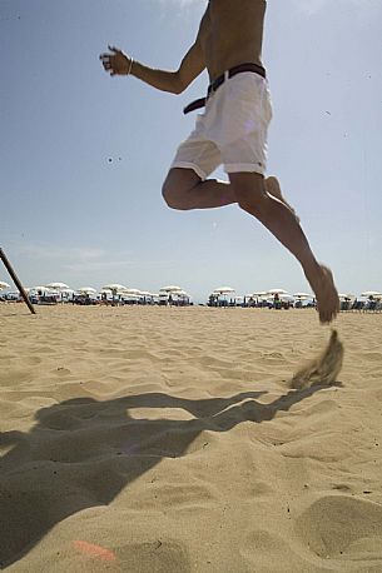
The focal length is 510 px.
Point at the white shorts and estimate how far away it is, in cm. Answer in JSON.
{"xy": [231, 129], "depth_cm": 177.6}
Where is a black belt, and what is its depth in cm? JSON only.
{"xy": [222, 81], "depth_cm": 184.1}
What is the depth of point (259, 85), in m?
1.816
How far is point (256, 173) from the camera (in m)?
1.771
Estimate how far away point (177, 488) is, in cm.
116.5
